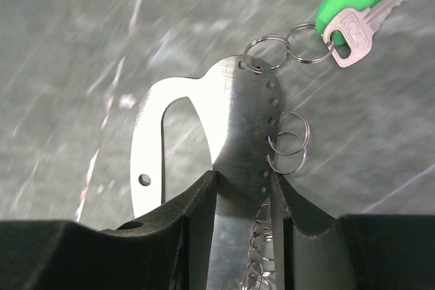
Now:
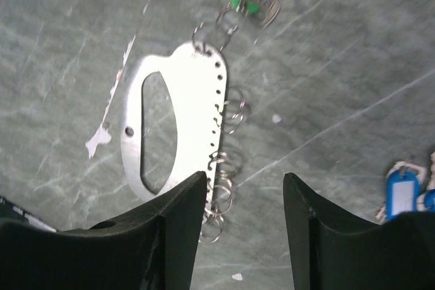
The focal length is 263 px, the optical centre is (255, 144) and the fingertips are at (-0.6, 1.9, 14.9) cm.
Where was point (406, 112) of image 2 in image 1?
[425, 200]
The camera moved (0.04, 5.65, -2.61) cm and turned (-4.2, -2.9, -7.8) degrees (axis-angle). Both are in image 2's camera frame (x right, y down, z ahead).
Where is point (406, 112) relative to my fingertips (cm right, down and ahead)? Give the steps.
Match in image 1: (425, 200)
Lens distortion: small
With the camera's turn undone = (425, 200) rotated by (4.2, 2.9, 7.8) degrees = (433, 205)
Parallax in y = 205 - 112 = 93 px
Pixels from centre = 205 - 144 = 61 px
Depth = (focal length · move down - pixels from centre · move ahead) / parallax = (263 · 5.65 - 61 · (-2.61)) / 93 = (1485.95 - (-159.21)) / 93 = 1645.16 / 93 = 17.7 cm
Right of the camera = (x - centre x) · depth / focal length = (406 - 255) · 17.7 / 263 = 10.2 cm
Down from the camera = (y - centre y) · depth / focal length = (112 - 144) · 17.7 / 263 = -2.2 cm
From the fingertips = (right, down, depth) - fingertips = (10.2, -2.2, 17.7) - (-0.6, 1.9, 14.9) = (10.8, -4.1, 2.8) cm
Between the fingers? no
